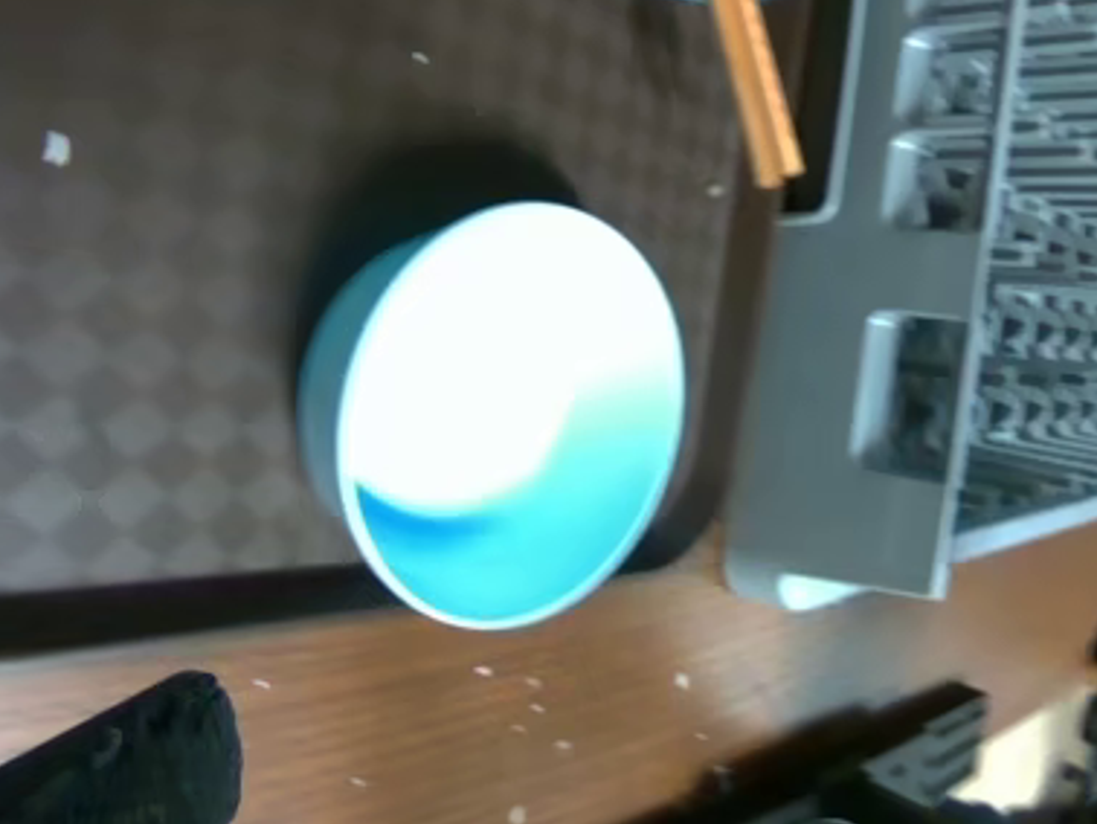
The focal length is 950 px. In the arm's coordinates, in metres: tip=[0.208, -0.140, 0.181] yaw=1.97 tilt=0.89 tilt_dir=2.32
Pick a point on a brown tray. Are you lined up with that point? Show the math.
Brown tray: at (33, 494)
Spot straight below the gripper: (49, 430)
Gap right in the picture ≈ -0.005 m
Gap up in the picture ≈ -0.014 m
Picture right, in the arm's axes = (cos(yaw), sin(yaw)) = (cos(1.97), sin(1.97)) = (-0.389, 0.921)
Picture up, in the arm's axes = (-sin(yaw), cos(yaw)) = (-0.921, -0.389)
Move = gap right × picture right + gap up × picture up = -0.005 × (-0.389, 0.921) + (-0.014) × (-0.921, -0.389) = (0.015, 0.001) m
New position = tip + move = (0.208, -0.140) + (0.015, 0.001) = (0.223, -0.139) m
Length of the move = √(0.015² + 0.001²) = 0.015 m
Lined up (within 0.02 m)? 0.015 < 0.02, so yes
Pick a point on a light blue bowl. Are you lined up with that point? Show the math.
Light blue bowl: at (497, 538)
Spot straight below the gripper: (49, 430)
Gap right in the picture ≈ 0.116 m
Gap up in the picture ≈ -0.052 m
Picture right, in the arm's axes = (cos(yaw), sin(yaw)) = (cos(1.97), sin(1.97)) = (-0.389, 0.921)
Picture up, in the arm's axes = (-sin(yaw), cos(yaw)) = (-0.921, -0.389)
Move = gap right × picture right + gap up × picture up = 0.116 × (-0.389, 0.921) + (-0.052) × (-0.921, -0.389) = (0.003, 0.127) m
New position = tip + move = (0.208, -0.140) + (0.003, 0.127) = (0.211, -0.013) m
Length of the move = √(0.003² + 0.127²) = 0.127 m
Lined up (within 0.02 m)? 0.127 ≥ 0.02, so no
